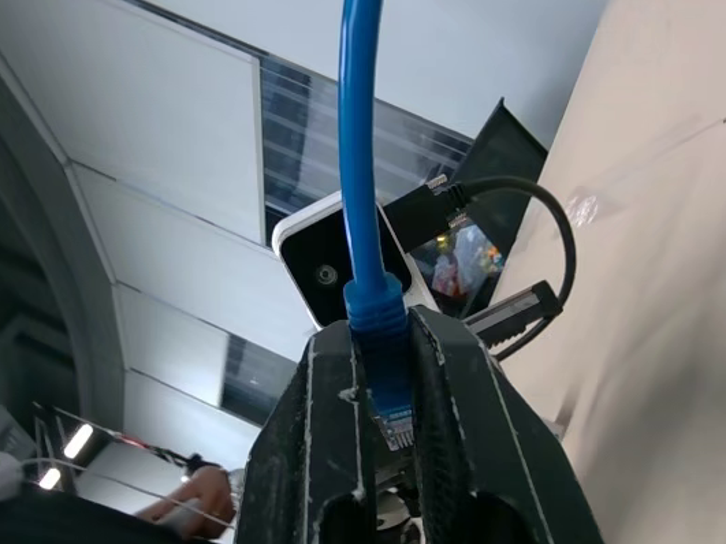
From the viewpoint of this photo, the spot at pixel (x=373, y=233) is 8.5 centimetres away.
The picture puts the spot at pixel (x=643, y=201) at a depth of 39.1 centimetres.
The spot at pixel (x=365, y=366) appears at a camera distance of 9.5 centimetres.
The segment joining the spot at pixel (x=373, y=233) and the spot at pixel (x=704, y=440) has a length of 21.5 centimetres.
Between the spot at pixel (x=708, y=372) and the spot at pixel (x=317, y=406), the one lying at greater depth is the spot at pixel (x=708, y=372).
The spot at pixel (x=365, y=366) and the spot at pixel (x=356, y=174) sit about 3.4 centimetres from each other.
